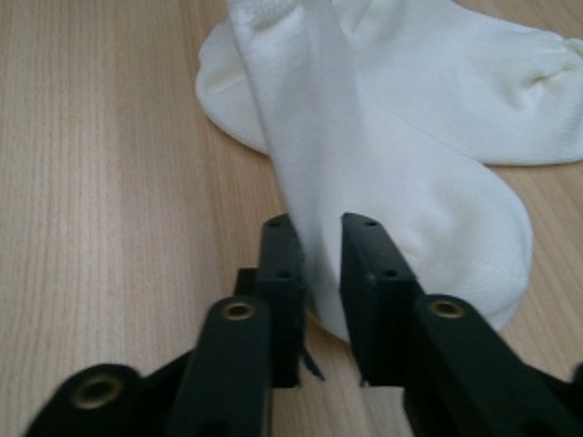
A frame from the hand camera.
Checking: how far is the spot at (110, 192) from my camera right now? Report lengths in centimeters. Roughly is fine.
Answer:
12 cm.
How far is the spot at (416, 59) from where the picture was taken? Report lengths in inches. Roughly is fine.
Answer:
7 in.
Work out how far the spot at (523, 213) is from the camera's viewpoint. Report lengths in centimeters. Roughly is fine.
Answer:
11 cm.
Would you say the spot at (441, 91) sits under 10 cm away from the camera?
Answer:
No.
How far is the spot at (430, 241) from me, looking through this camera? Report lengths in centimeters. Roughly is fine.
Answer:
11 cm.
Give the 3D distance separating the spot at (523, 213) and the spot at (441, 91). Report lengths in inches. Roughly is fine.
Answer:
3 in.
